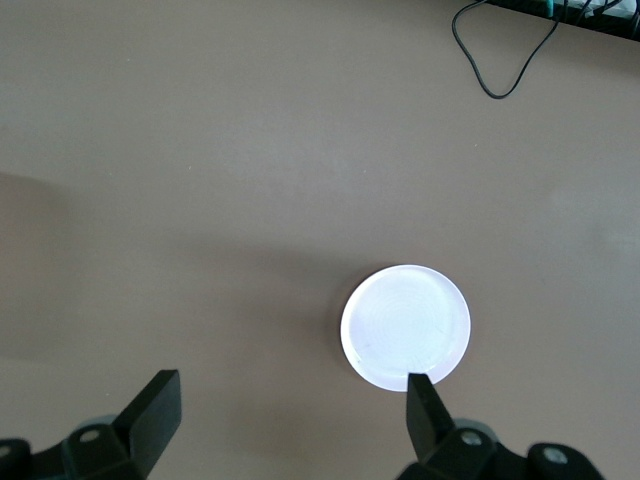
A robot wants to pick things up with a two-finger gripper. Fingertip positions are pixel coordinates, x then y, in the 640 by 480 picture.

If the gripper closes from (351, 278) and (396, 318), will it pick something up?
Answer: Yes

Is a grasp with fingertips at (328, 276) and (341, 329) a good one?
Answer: No

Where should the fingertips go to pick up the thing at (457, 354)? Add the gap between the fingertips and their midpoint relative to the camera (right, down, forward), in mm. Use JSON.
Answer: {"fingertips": [[384, 259], [394, 316]], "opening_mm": 87, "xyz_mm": [97, 67, 558]}

